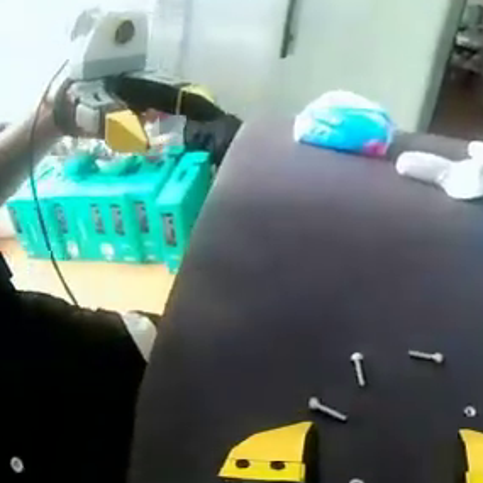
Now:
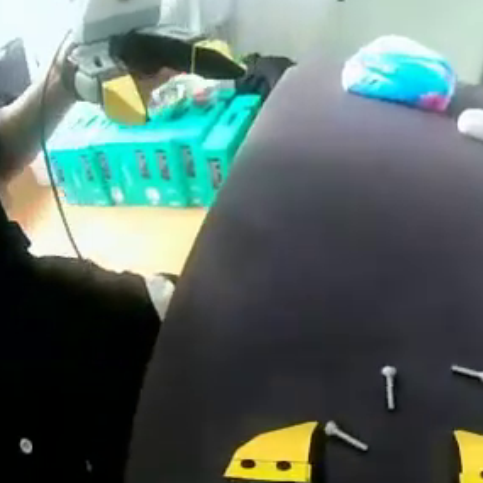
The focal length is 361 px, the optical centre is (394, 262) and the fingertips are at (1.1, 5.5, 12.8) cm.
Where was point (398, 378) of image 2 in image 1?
[365, 362]
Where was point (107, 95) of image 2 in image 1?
[110, 126]
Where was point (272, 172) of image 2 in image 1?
[239, 212]
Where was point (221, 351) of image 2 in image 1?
[211, 356]
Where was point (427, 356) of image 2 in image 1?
[388, 346]
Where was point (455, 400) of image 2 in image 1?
[415, 378]
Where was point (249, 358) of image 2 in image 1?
[237, 360]
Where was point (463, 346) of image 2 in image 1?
[417, 337]
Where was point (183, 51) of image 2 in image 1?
[170, 95]
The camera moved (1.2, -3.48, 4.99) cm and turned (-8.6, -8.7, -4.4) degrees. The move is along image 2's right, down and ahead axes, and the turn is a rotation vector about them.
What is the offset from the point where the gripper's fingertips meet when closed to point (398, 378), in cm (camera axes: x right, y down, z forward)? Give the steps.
Same point in image 1: (365, 362)
Lens distortion: small
Without the rotation = (365, 362) rotated by (8.6, 8.7, 4.4) degrees = (415, 305)
Disparity in y = 305 - 378 = -73 px
Pixels from centre = 305 - 262 = 43 px
Depth = (focal length · move down - pixels from centre · move ahead) / disparity = (361 · (-3.48) - 43 · 4.99) / (-73) = (-1256.28 - 214.57) / (-73) = -1470.85 / (-73) = 20.1 cm
Right of the camera ≈ 0.2 cm
Down from the camera ≈ 6.7 cm
Offset = (right, down, depth) - fingertips = (0.2, 6.7, 20.1) - (1.1, 5.5, 12.8) = (-0.9, 1.2, 7.3) cm
Between the fingers? no
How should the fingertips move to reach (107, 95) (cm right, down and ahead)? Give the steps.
Same point in image 1: (110, 126)
Lens distortion: too large to triangulate
Depth ≈ 14.8 cm
Right of the camera ≈ -17.4 cm
Down from the camera ≈ -10.1 cm
Offset = (right, down, depth) - fingertips = (-17.4, -10.1, 14.8) - (1.1, 5.5, 12.8) = (-18.5, -15.6, 2.0) cm
Between the fingers? no
